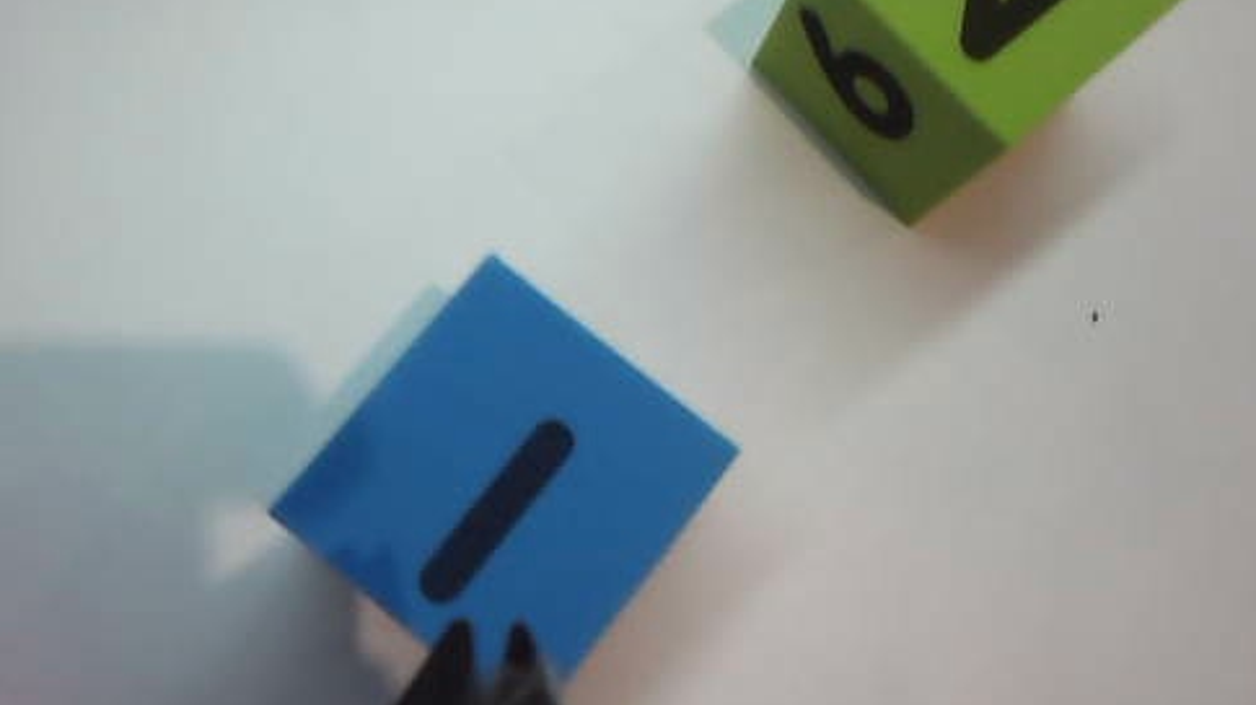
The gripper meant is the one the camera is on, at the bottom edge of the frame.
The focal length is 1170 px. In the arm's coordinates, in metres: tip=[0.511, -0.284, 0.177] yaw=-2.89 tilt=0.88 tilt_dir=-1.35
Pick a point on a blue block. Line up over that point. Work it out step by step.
Blue block: at (506, 504)
Where the gripper would land: (518, 664)
Error right in the picture ~ -0.002 m
Error up in the picture ~ 0.022 m
Picture right, in the arm's axes = (cos(yaw), sin(yaw)) = (cos(-2.89), sin(-2.89)) = (-0.969, -0.249)
Picture up, in the arm's axes = (-sin(yaw), cos(yaw)) = (0.249, -0.969)
Move = error right * picture right + error up * picture up = -0.002 * (-0.969, -0.249) + 0.022 * (0.249, -0.969) = (0.007, -0.021) m
New position = tip + move = (0.511, -0.284) + (0.007, -0.021) = (0.518, -0.305) m
Length of the move = sqrt(0.007**2 + (-0.021)**2) = 0.022 m
Lined up to begin with (within 0.02 m)? 0.022 >= 0.02, so no
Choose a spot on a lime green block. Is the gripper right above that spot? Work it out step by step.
Lime green block: at (967, 3)
Where the gripper would land: (518, 664)
Error right in the picture ~ 0.074 m
Error up in the picture ~ 0.108 m
Picture right, in the arm's axes = (cos(yaw), sin(yaw)) = (cos(-2.89), sin(-2.89)) = (-0.969, -0.249)
Picture up, in the arm's axes = (-sin(yaw), cos(yaw)) = (0.249, -0.969)
Move = error right * picture right + error up * picture up = 0.074 * (-0.969, -0.249) + 0.108 * (0.249, -0.969) = (-0.045, -0.123) m
New position = tip + move = (0.511, -0.284) + (-0.045, -0.123) = (0.466, -0.407) m
Length of the move = sqrt((-0.045)**2 + (-0.123)**2) = 0.131 m
Lined up (within 0.02 m)? 0.131 >= 0.02, so no
